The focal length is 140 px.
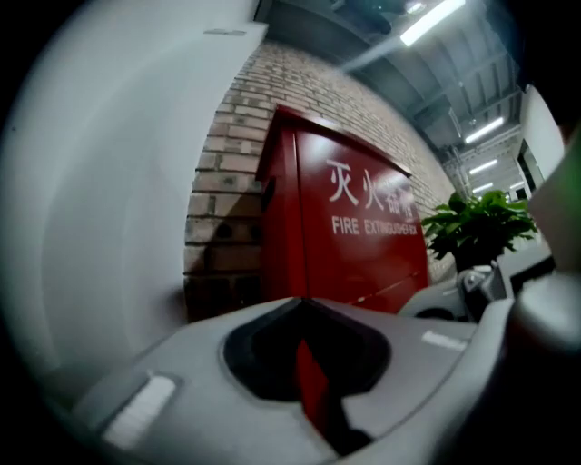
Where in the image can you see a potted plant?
[477, 227]

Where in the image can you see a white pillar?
[99,181]

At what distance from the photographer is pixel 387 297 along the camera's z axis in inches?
6.27

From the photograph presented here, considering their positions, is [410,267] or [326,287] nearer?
[326,287]

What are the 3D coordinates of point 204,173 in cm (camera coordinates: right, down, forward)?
(-22.5, -14.4, 28.8)

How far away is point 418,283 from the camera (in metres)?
0.204

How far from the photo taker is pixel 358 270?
14.7cm

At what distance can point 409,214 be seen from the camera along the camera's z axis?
0.236 meters

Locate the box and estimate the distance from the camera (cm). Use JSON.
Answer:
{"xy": [355, 227], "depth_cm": 15.8}

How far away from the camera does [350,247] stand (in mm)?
148

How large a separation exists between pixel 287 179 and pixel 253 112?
1.499 feet

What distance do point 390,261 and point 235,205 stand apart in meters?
0.326

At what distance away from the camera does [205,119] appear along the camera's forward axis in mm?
283

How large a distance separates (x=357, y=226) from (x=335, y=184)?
58 millimetres

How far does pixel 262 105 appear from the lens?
40.1 centimetres

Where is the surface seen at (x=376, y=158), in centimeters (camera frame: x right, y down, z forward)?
(15.6, -14.1, 22.5)

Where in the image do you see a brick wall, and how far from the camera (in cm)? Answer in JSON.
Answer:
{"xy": [227, 181], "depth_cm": 30.7}

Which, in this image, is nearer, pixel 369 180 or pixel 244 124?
pixel 369 180

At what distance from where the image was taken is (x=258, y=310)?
3.31 inches

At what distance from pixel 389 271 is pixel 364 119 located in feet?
3.346

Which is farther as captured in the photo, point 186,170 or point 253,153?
point 253,153
